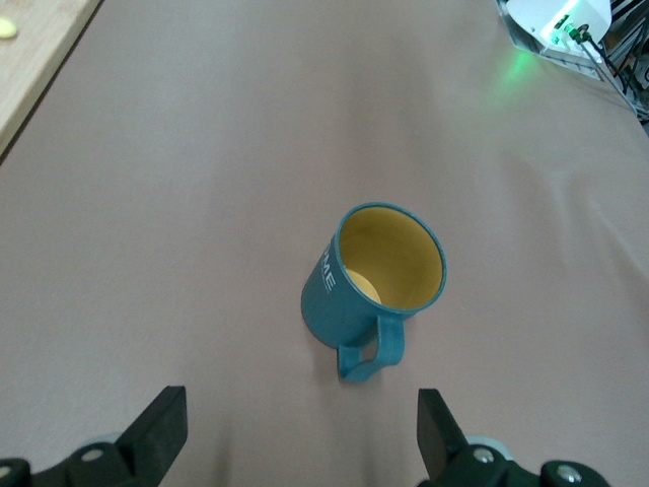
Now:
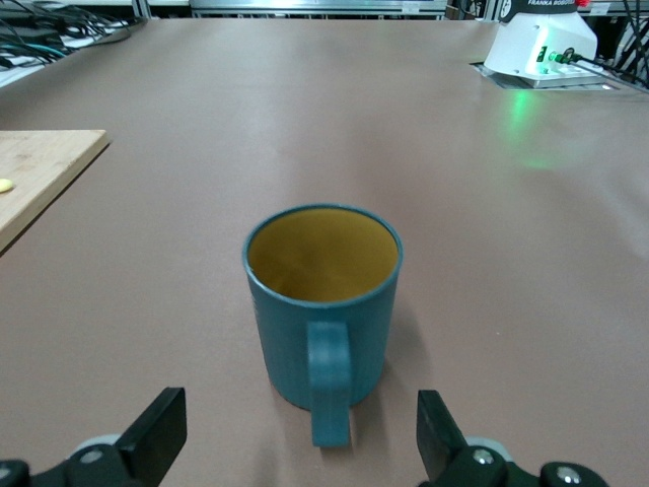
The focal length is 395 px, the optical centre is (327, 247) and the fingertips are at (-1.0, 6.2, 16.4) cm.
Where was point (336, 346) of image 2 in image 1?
[397, 338]
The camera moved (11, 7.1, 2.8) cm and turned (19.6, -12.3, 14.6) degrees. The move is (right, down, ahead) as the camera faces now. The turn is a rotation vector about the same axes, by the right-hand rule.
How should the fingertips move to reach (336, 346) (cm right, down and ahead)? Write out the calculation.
Same point in image 1: (397, 338)
Lens distortion: small
Corrected for the turn = (397, 338) rotated by (-19.6, 12.3, -14.6) degrees = (554, 473)
Disparity in x = 554 − 336 = 218 px
Pixels from centre = 554 − 327 = 227 px
Depth = (focal length × move right − pixels from centre × move ahead) / disparity = (395 × 11 − 227 × 2.8) / 218 = (4345 − 635.6) / 218 = 3709.4 / 218 = 17.0 cm
Right of the camera = (x − centre x) × depth / focal length = (336 − 327) × 17.0 / 395 = 0.4 cm
Down from the camera = (y − centre y) × depth / focal length = (346 − 247) × 17.0 / 395 = 4.3 cm
Offset = (right, down, depth) − fingertips = (0.4, 4.3, 17.0) − (-1.0, 6.2, 16.4) = (1.4, -1.9, 0.6) cm
Between the fingers? no
